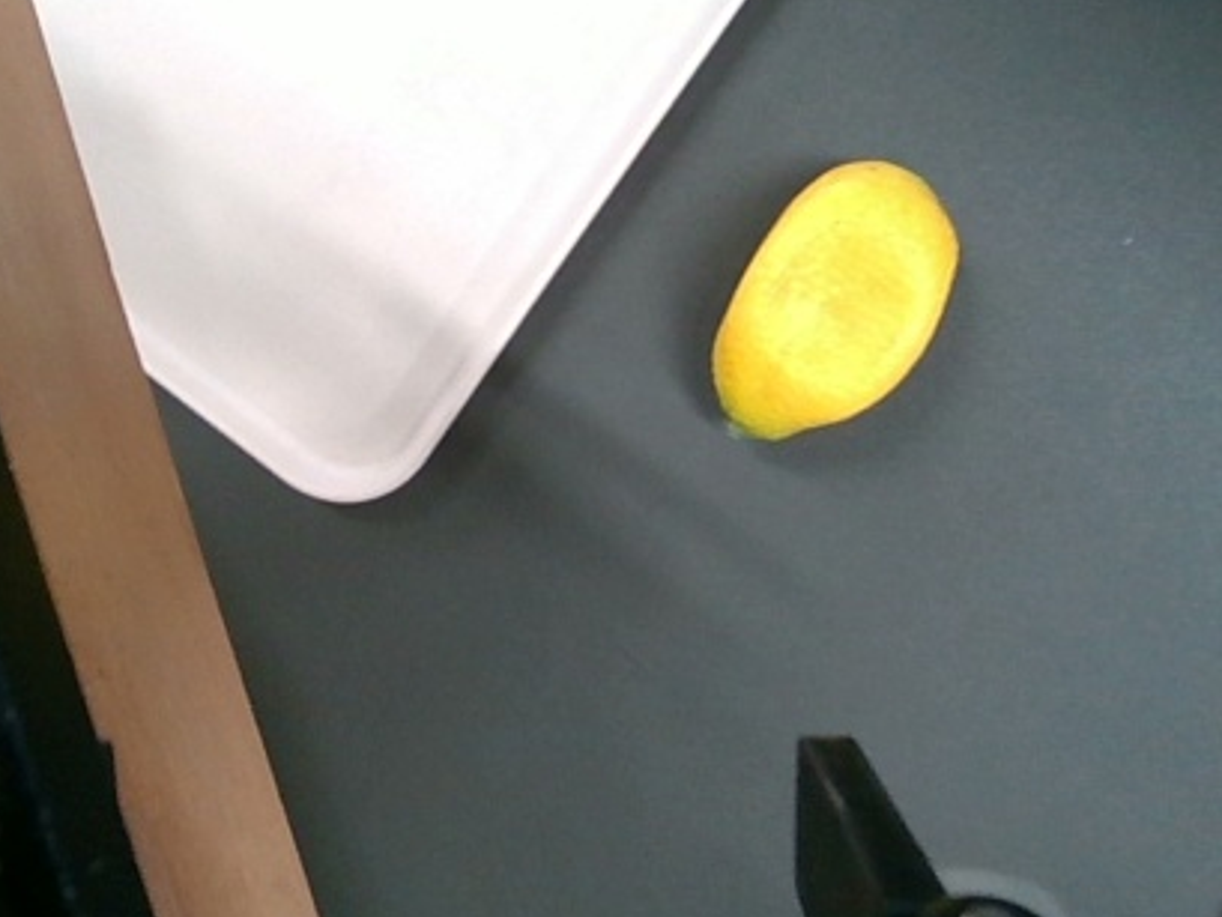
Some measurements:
Q: After spinning the image a half circle, would the yellow lemon lie left or right of centre?
A: Left
Q: If you guide a person sharing the camera's view toward the yellow lemon by clock directions, with 12 straight ahead, is it closer to 3 o'clock or 9 o'clock?
A: 3 o'clock
